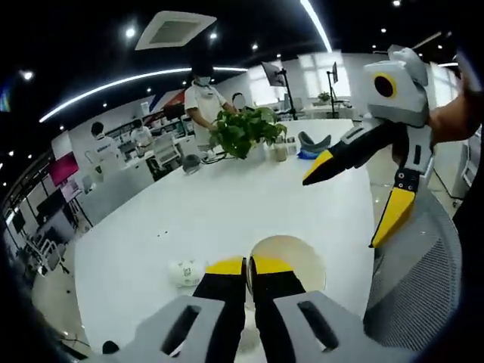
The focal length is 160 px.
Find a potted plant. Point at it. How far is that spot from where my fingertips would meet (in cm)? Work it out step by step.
Where the fingertips would meet: at (242, 242), depth ≈ 12.4 cm
Potted plant: at (246, 133), depth ≈ 72.4 cm
Forward = object depth - fingertip depth = 72.4 - 12.4 = 60.0 cm
Right of the fingertips ≈ 0.4 cm
Down from the fingertips ≈ -27.2 cm
Total distance = √(forward² + right² + down²) = √(60.0² + 0.4² + (-27.2)²) = 65.9 cm
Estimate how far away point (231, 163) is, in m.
0.938
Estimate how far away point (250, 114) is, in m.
0.753
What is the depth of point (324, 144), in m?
0.684
